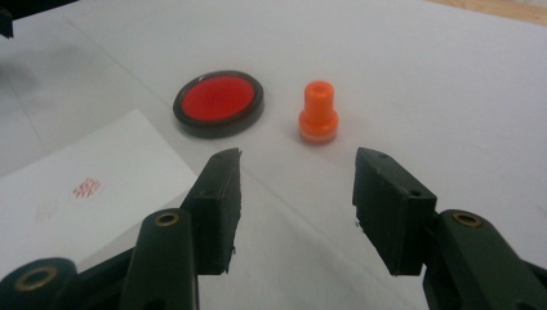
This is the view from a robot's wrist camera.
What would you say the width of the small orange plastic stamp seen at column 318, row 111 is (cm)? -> 2.1 cm
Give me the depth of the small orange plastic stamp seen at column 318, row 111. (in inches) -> 6.8 in
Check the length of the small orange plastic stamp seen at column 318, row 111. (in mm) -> 40 mm
